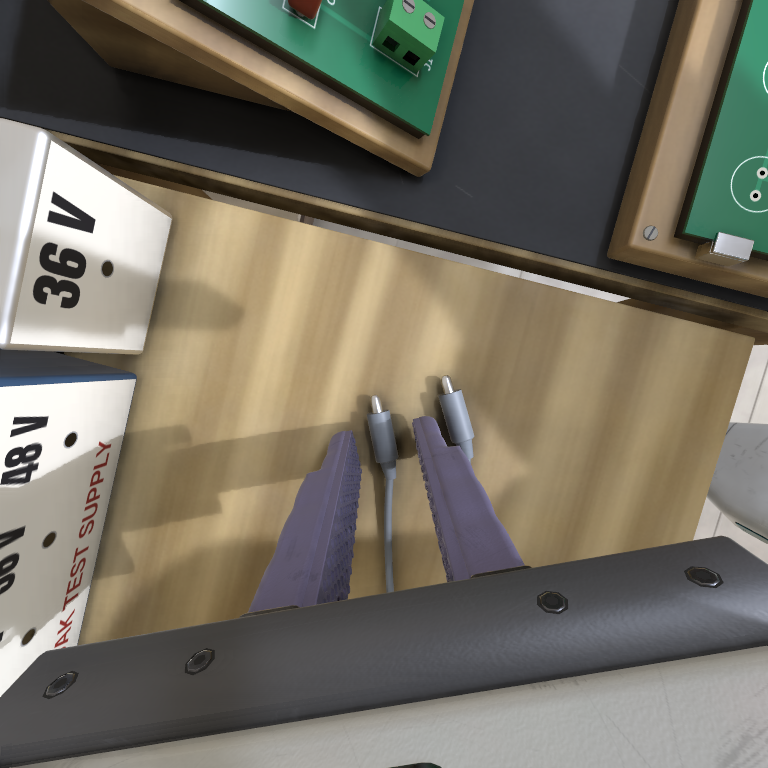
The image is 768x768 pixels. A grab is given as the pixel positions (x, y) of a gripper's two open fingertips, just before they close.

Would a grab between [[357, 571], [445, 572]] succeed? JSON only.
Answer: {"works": false, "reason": "slips"}

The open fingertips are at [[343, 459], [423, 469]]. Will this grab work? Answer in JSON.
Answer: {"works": true}

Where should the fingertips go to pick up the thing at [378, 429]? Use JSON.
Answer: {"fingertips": [[363, 497], [416, 492]]}

